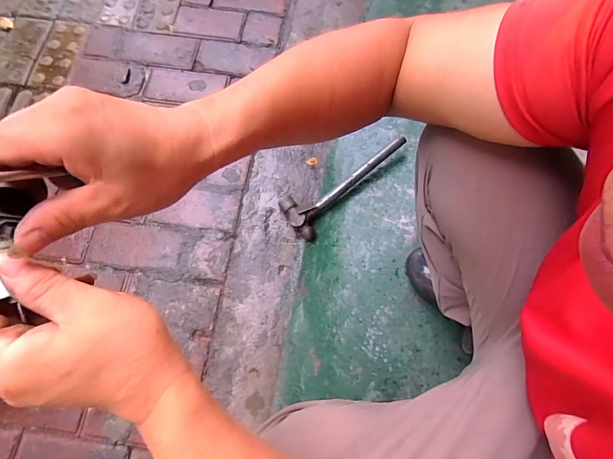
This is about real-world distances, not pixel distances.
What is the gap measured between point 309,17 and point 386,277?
87.3 cm

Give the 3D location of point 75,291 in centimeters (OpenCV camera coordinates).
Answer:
(-13.2, 3.5, 19.6)

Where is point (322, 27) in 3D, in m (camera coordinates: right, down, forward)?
(0.051, -0.646, 1.094)

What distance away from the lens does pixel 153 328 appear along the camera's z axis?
0.206m

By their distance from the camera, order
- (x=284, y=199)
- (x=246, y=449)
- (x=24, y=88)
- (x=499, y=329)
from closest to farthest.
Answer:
(x=246, y=449) < (x=499, y=329) < (x=284, y=199) < (x=24, y=88)

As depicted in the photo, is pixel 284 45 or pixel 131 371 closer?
pixel 131 371

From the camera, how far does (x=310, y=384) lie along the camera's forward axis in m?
0.709

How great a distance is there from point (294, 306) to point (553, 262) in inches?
22.54

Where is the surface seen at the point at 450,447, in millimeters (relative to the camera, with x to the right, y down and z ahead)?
(134, 204, 319)

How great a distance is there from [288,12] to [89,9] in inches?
24.06

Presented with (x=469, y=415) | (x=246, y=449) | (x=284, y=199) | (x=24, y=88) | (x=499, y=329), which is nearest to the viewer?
(x=246, y=449)

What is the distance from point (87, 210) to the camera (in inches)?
7.95

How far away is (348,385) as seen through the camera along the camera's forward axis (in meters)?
0.687

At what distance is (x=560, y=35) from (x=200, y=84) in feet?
3.072

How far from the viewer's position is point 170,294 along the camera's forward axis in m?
0.801

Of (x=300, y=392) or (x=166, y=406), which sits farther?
(x=300, y=392)

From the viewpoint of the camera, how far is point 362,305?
2.407 feet

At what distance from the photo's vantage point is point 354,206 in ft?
2.695

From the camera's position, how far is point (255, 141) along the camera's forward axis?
0.843 ft

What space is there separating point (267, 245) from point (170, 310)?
0.879 feet

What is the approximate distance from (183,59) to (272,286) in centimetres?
72.0

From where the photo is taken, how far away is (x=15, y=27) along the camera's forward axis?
103.8 cm

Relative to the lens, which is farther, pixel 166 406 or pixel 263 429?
pixel 263 429
